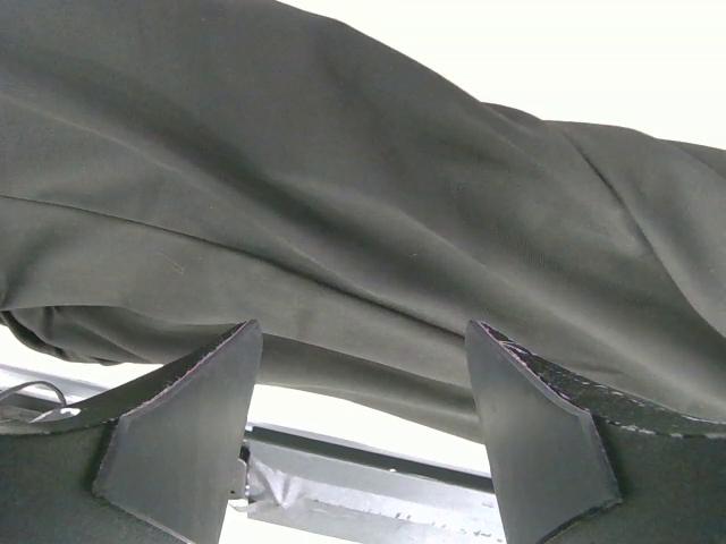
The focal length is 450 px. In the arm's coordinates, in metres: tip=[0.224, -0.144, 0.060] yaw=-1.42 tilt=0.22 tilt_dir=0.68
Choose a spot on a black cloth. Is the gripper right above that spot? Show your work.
Black cloth: at (218, 163)
Where the gripper would land: (371, 266)
Offset right in the picture ~ -0.059 m
Offset up in the picture ~ 0.036 m
Picture right, in the arm's axes = (cos(yaw), sin(yaw)) = (cos(-1.42), sin(-1.42)) = (0.150, -0.989)
Picture up, in the arm's axes = (-sin(yaw), cos(yaw)) = (0.989, 0.150)
Move = offset right * picture right + offset up * picture up = -0.059 * (0.150, -0.989) + 0.036 * (0.989, 0.150) = (0.027, 0.064) m
Target = tip + move = (0.224, -0.144) + (0.027, 0.064) = (0.251, -0.080) m
Length of the move = sqrt(0.027**2 + 0.064**2) = 0.069 m
Lined up (within 0.02 m)? 0.069 >= 0.02, so no
